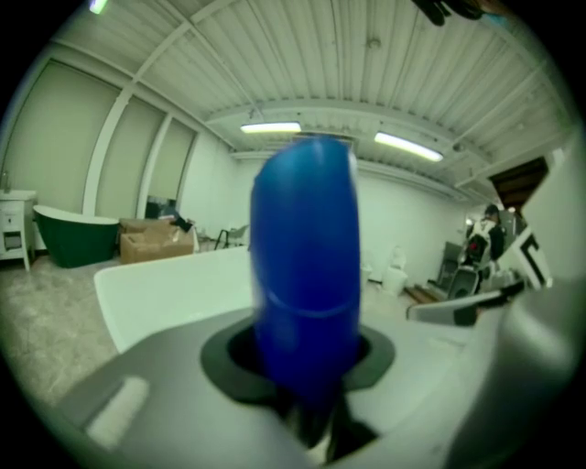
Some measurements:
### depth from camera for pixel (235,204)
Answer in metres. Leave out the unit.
3.67

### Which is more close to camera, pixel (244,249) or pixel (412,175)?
pixel (244,249)

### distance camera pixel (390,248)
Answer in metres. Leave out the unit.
2.80

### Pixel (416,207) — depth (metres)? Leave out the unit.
2.62

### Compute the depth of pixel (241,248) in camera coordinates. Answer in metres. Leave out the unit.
1.40

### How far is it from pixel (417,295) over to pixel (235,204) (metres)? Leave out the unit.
4.92

